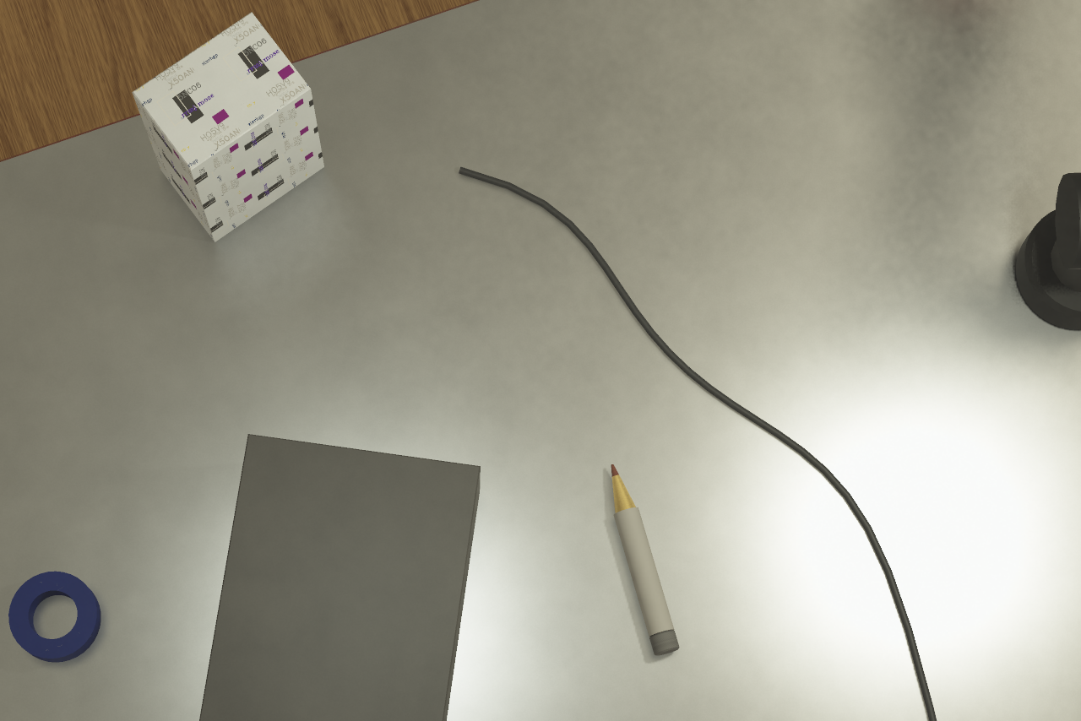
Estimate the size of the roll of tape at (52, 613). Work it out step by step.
Real size ≈ 6.0 cm
Edge pixels: (19, 589), (91, 643)
Size in the image = sqrt((91 - 19)^2 + (643 - 589)^2) = 90 px
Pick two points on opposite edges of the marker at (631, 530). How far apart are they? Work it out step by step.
Real size ≈ 13.2 cm
Edge pixels: (612, 464), (667, 653)
Size in the image = sqrt((667 - 612)^2 + (653 - 464)^2) = 197 px
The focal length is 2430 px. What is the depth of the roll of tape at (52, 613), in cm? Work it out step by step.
Depth = focal length * real size / size in the image = 2430 * 6.0 / 90 = 162.0 cm
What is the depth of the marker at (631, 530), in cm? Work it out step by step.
Depth = focal length * real size / size in the image = 2430 * 13.2 / 197 = 162.8 cm
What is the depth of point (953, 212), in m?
1.699
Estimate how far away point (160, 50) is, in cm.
258.4
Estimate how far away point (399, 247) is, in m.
1.681
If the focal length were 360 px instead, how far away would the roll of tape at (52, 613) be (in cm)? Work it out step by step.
Depth = focal length * real size / size in the image = 360 * 6.0 / 90 = 24.0 cm
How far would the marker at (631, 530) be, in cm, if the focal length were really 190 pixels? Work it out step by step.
Depth = focal length * real size / size in the image = 190 * 13.2 / 197 = 12.7 cm
